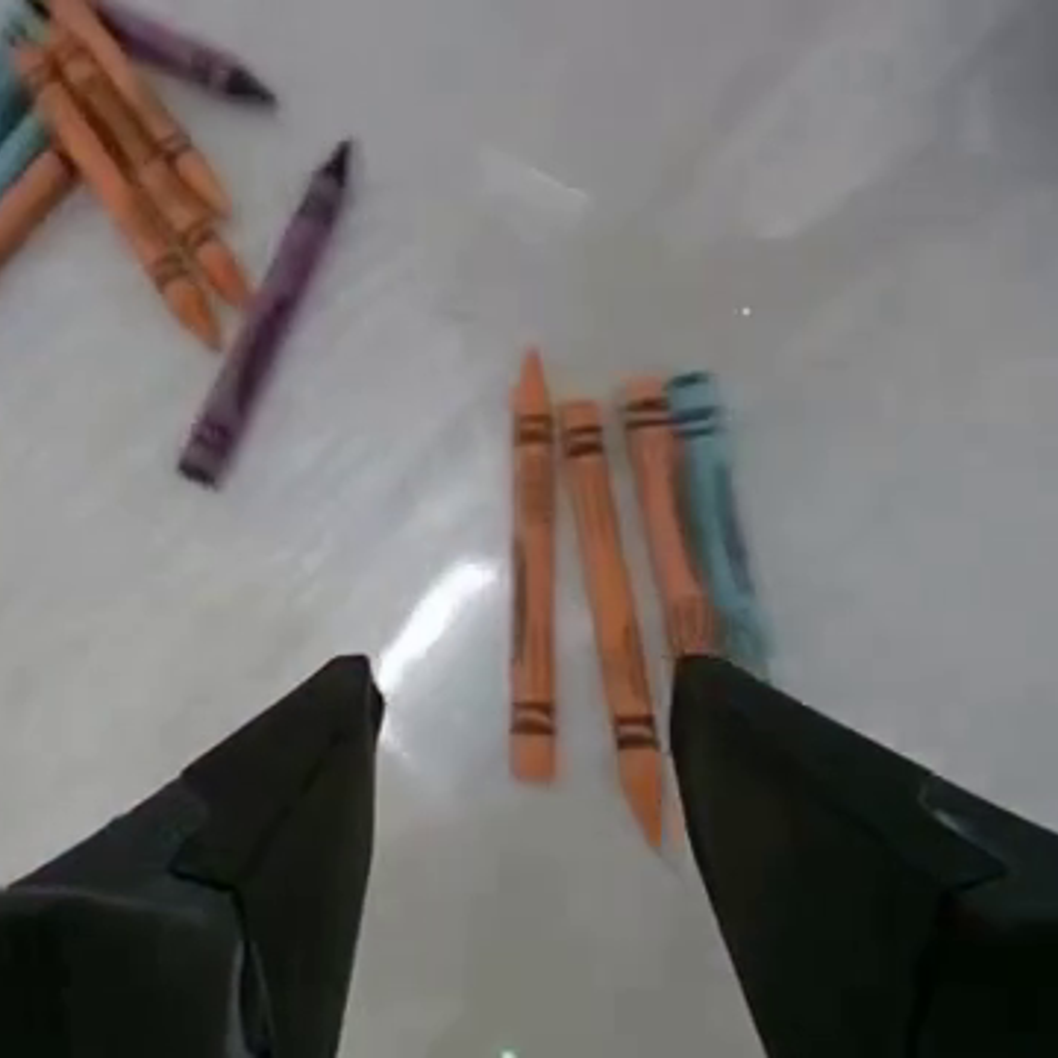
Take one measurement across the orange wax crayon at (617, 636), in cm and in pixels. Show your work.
True span ≈ 9.1 cm
Opposite edges: (576, 400), (654, 846)
Span in the image = √((654 - 576)² + (846 - 400)²) = 453 px
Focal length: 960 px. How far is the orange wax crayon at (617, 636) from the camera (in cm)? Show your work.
Depth = focal length · true span / span in the image = 960 · 9.1 / 453 = 19.3 cm
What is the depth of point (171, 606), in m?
0.204
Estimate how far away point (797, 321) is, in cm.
20.7
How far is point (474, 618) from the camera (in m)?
0.196
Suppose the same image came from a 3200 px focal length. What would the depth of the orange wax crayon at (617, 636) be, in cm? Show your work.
Depth = focal length · true span / span in the image = 3200 · 9.1 / 453 = 64.3 cm
